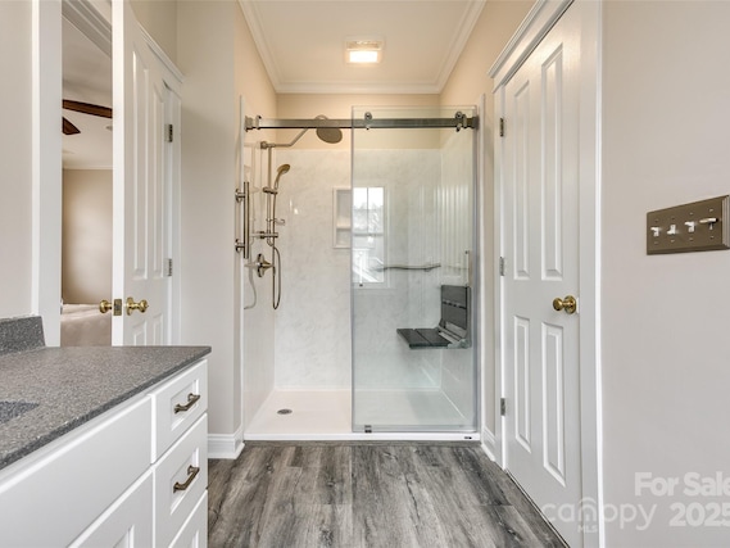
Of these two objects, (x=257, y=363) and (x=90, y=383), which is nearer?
(x=90, y=383)

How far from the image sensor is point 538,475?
1.76 m

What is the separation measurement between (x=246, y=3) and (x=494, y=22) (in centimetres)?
153

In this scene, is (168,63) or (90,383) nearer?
(90,383)

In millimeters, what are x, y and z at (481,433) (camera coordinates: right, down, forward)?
(751, 1026, 2486)

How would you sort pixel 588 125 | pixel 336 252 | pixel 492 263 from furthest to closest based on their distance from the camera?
pixel 336 252 > pixel 492 263 > pixel 588 125

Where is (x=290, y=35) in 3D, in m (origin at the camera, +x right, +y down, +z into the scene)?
(-0.55, -1.74, 2.79)

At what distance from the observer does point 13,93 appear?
113cm

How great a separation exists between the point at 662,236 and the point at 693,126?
0.87 feet

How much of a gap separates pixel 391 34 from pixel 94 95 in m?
2.24

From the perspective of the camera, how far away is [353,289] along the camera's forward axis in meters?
2.84

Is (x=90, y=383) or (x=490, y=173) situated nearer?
(x=90, y=383)

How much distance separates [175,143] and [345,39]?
4.98 ft

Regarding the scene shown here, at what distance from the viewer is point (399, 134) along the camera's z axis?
2.80 m

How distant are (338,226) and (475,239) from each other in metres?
1.45

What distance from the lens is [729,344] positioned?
824 millimetres

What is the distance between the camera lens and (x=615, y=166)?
120 cm

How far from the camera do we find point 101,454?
676 millimetres

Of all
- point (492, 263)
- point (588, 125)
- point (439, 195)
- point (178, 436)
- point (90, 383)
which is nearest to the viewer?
point (90, 383)

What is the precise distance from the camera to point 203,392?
1154 millimetres

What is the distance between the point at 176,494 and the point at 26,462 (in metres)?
0.54

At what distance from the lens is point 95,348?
45.6 inches

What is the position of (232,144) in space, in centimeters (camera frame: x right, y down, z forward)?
(-80, -78, 229)
